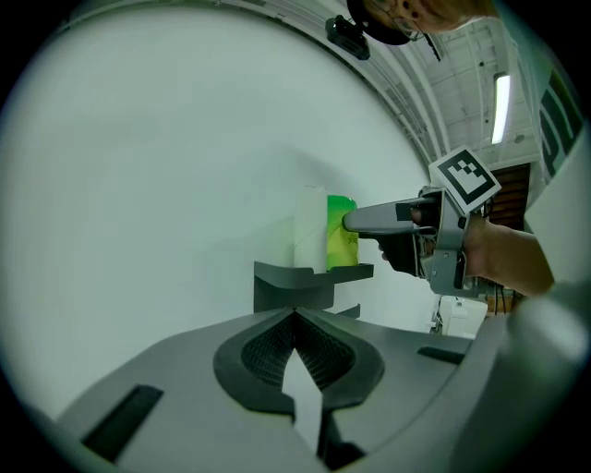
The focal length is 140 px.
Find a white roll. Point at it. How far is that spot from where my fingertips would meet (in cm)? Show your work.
Where the fingertips would meet: at (302, 299), depth ≈ 11.0 cm
White roll: at (312, 207), depth ≈ 15.5 cm
Ahead = object depth − fingertip depth = 15.5 − 11.0 = 4.5 cm
Right of the fingertips ≈ 1.4 cm
Down from the fingertips ≈ -8.5 cm
Total distance = √(ahead² + right² + down²) = √(4.5² + 1.4² + (-8.5)²) = 9.7 cm
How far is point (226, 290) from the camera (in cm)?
17.6
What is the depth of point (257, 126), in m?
0.22
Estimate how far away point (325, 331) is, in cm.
6.8
